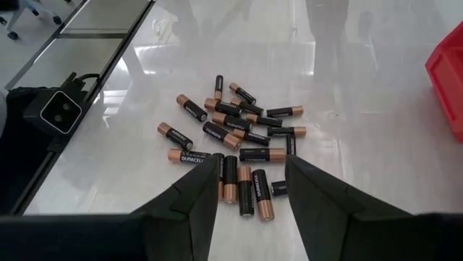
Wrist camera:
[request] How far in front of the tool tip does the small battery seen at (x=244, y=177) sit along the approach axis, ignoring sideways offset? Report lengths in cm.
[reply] Close to 10.8 cm.
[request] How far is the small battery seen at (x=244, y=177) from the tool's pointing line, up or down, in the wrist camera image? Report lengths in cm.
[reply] A correction of 7.2 cm down.
